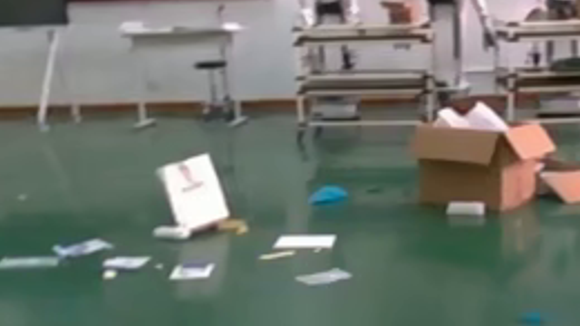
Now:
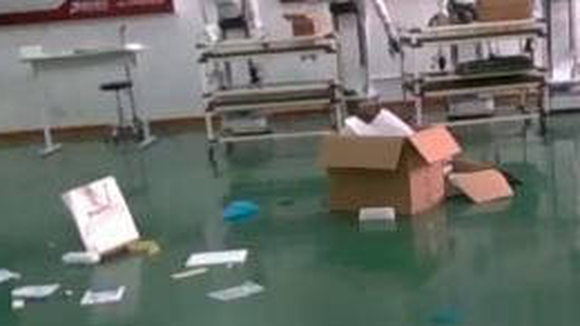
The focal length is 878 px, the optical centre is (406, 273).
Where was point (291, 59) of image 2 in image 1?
[384, 47]
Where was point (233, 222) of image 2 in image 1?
[319, 206]
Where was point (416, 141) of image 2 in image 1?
[511, 137]
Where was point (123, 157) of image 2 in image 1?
[213, 135]
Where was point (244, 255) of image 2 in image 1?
[332, 241]
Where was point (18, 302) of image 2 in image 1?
[110, 272]
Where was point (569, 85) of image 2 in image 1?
out of view
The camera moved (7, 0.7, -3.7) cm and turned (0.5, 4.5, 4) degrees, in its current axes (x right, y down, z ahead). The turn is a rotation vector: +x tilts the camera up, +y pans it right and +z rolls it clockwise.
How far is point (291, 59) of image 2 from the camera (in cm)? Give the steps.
Match in image 1: (384, 47)
Lens distortion: small
With the camera's turn undone = (384, 47) rotated by (-0.5, -4.5, -4) degrees = (299, 58)
Parallax in x = 299 - 291 = 8 px, too small to triangulate
Depth by eye ~ 639.6 cm
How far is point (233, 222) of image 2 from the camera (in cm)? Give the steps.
Match in image 1: (319, 206)
Lens distortion: small
With the camera's turn undone = (319, 206) rotated by (-0.5, -4.5, -4) degrees = (245, 222)
Parallax in x = 245 - 233 = 12 px
Pixels from centre = 245 - 406 = -161 px
Depth = (focal length * move right - pixels from centre * move ahead) / parallax = (878 * 7 - (-161) * (-3.7)) / 12 = (6146 - 595.7) / 12 = 5550.3 / 12 = 462.5 cm
